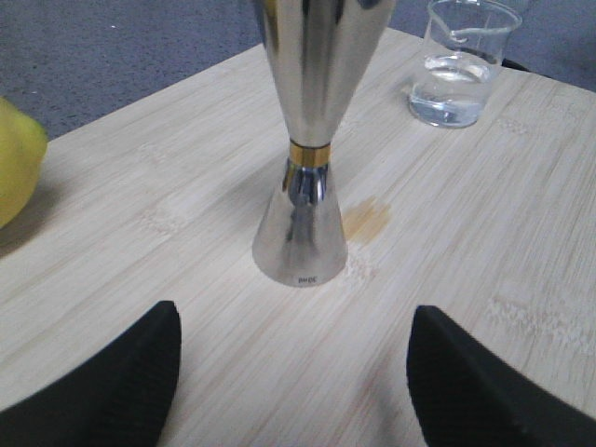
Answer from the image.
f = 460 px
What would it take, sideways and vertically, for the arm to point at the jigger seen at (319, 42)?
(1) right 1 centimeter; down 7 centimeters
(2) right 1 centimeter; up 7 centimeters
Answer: 2
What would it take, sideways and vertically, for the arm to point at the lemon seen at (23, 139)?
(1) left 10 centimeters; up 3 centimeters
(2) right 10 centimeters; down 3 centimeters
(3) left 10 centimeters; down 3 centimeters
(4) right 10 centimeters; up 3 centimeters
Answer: 1
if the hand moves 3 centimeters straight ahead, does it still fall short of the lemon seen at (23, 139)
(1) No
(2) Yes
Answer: 2
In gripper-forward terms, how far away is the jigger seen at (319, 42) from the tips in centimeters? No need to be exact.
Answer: 3 centimeters
